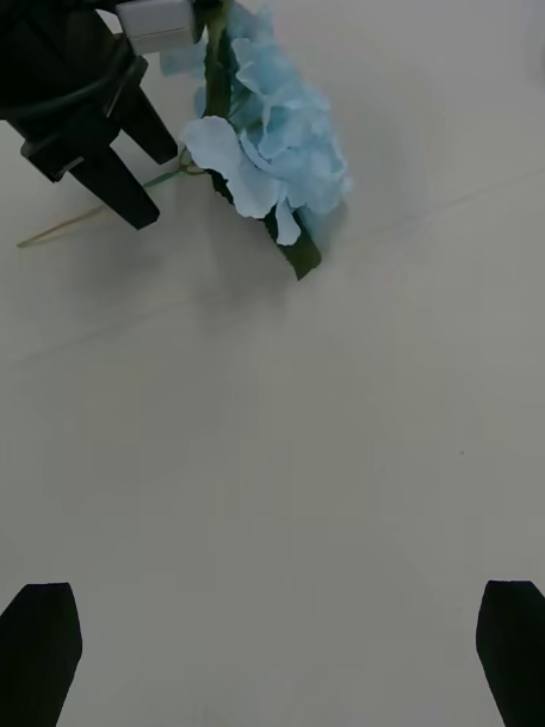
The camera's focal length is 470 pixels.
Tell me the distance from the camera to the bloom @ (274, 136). The camera is 27.3 centimetres from the bloom @ (274, 136).
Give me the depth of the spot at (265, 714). About 27.6 centimetres.
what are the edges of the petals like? wavy and ruffled
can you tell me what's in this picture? a black robot gripper is by the stem of a light blue flower with green leaves on a plain pale surface, with two dark fingertips at the bottom corners.
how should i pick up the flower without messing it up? grip it gently by the thin stem so the petals don't get crushed.
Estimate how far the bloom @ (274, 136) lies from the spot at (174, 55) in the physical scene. ~12.1 centimetres
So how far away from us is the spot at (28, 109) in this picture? Depth: 25.0 centimetres.
